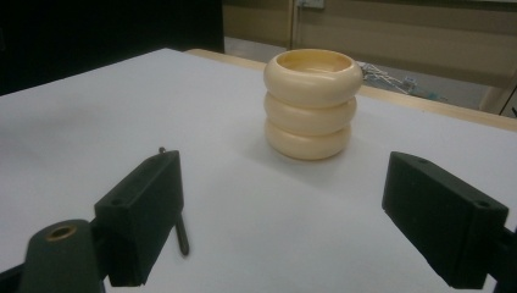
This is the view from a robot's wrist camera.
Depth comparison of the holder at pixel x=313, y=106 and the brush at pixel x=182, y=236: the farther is the holder.
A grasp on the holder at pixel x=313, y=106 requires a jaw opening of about 0.097 m.
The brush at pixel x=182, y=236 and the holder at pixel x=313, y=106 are 0.168 m apart.
